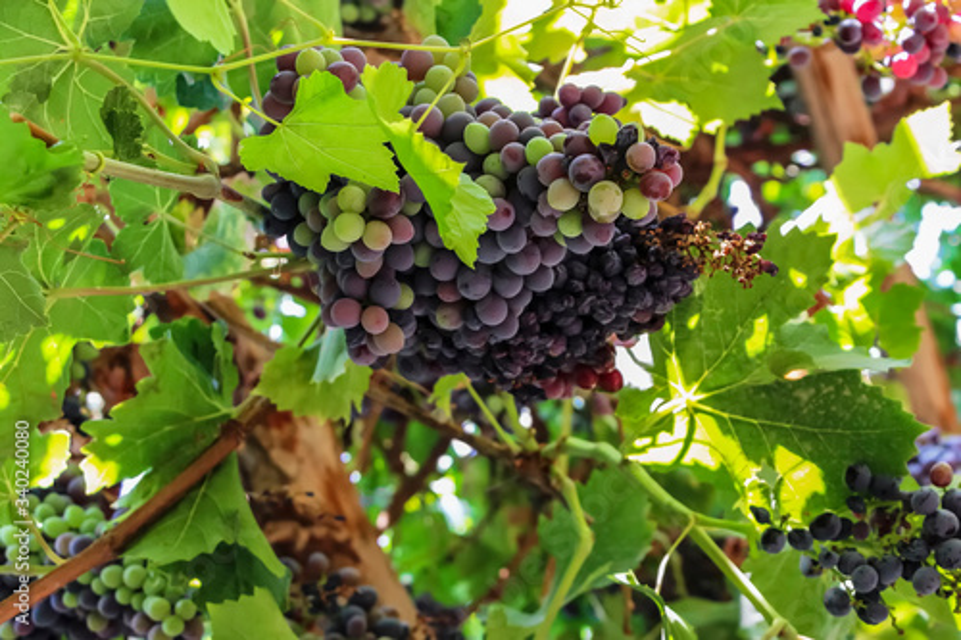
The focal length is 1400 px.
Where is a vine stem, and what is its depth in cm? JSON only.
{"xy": [173, 285], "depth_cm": 71.2}
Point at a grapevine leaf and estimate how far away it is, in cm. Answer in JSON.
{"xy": [808, 435], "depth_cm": 70.8}
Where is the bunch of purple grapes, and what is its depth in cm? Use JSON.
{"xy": [529, 245], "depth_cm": 61.2}
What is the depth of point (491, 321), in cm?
62.1
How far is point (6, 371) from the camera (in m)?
0.700
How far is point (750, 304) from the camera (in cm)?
69.9
